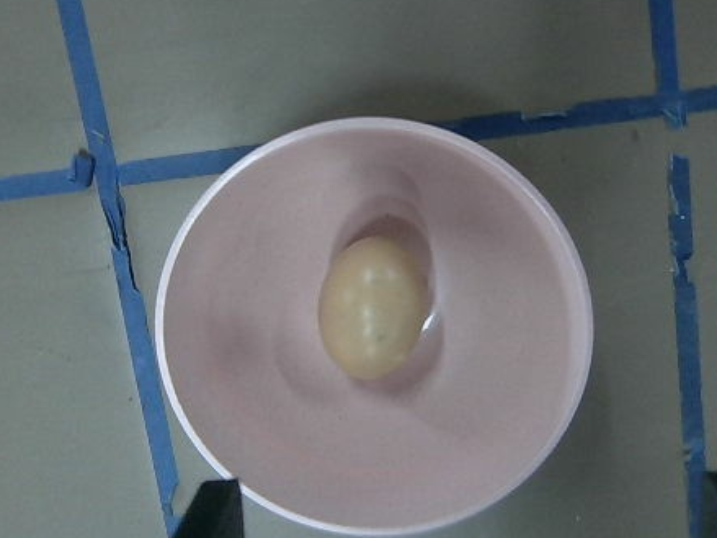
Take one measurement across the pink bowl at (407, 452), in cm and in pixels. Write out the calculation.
Actual size ≈ 15.0 cm
Edges: (222, 175), (525, 478)
Size in the image = √((525 - 222)² + (478 - 175)²) = 429 px
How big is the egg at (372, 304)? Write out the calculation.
Actual size ≈ 5.5 cm
Edges: (346, 371), (397, 243)
Size in the image = √((397 - 346)² + (371 - 243)²) = 138 px
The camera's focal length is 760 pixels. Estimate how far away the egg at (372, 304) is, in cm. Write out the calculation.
Depth = focal length · actual size / size in the image = 760 · 5.5 / 138 = 30.3 cm
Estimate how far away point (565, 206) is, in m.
0.323
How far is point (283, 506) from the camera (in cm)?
27.2
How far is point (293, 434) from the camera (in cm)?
30.1
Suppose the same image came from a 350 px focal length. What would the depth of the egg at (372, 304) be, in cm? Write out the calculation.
Depth = focal length · actual size / size in the image = 350 · 5.5 / 138 = 13.9 cm
